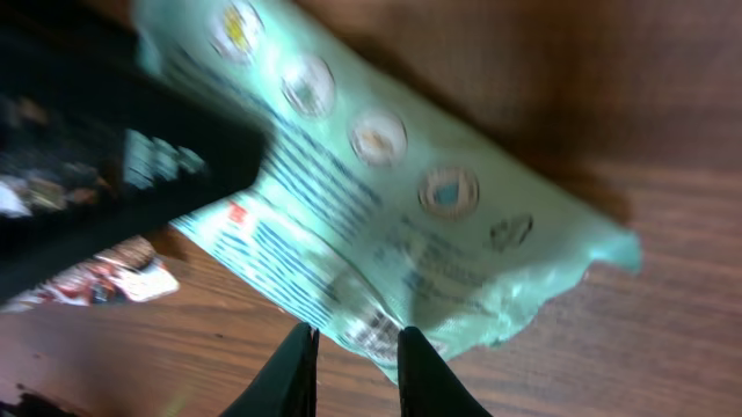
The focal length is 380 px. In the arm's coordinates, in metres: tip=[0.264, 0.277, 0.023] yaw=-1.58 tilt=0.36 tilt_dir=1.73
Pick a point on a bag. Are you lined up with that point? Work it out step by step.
Bag: at (395, 231)
Spot straight below the gripper: (384, 308)
Error right in the picture ~ 0.001 m
Error up in the picture ~ 0.024 m
Picture right, in the arm's axes = (cos(yaw), sin(yaw)) = (cos(-1.58), sin(-1.58)) = (-0.009, -1.000)
Picture up, in the arm's axes = (-sin(yaw), cos(yaw)) = (1.000, -0.009)
Move = error right * picture right + error up * picture up = 0.001 * (-0.009, -1.000) + 0.024 * (1.000, -0.009) = (0.024, -0.001) m
New position = tip + move = (0.264, 0.277) + (0.024, -0.001) = (0.288, 0.276) m
Distance to move = sqrt(0.024**2 + (-0.001)**2) = 0.024 m
Lined up (within 0.02 m)? 0.024 >= 0.02, so no
